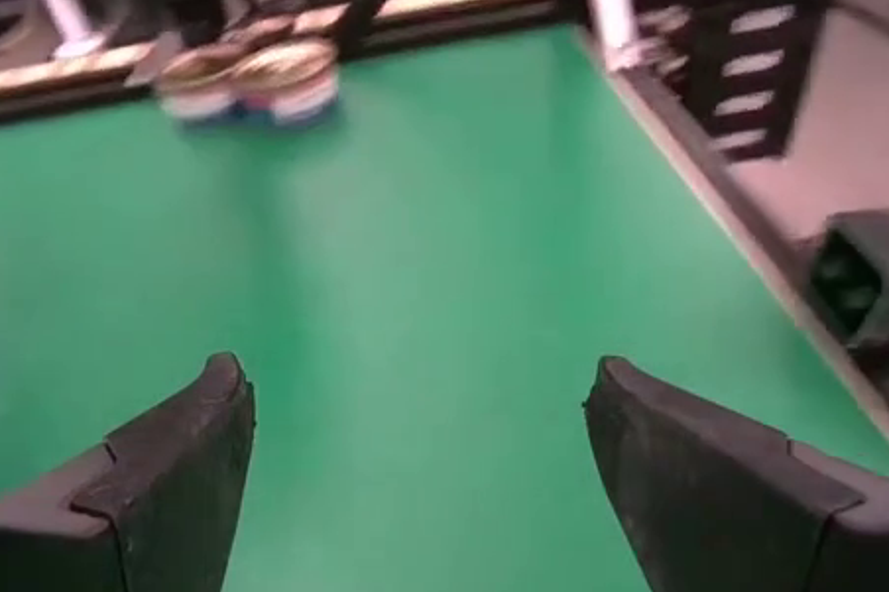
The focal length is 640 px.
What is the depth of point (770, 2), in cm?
58.8
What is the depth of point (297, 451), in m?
0.290
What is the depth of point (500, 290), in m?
0.348
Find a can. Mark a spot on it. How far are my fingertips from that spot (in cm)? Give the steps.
Where the fingertips would meet: at (419, 392), depth: about 11.0 cm
Can: at (286, 75), depth: about 51.8 cm
Ahead = object depth - fingertip depth = 51.8 - 11.0 = 40.8 cm
Right of the fingertips: about -7.0 cm
Down from the fingertips: about -18.7 cm
Straight-line distance = sqrt(ahead^2 + right^2 + down^2) = sqrt(40.8^2 + (-7.0)^2 + (-18.7)^2) = 45.4 cm
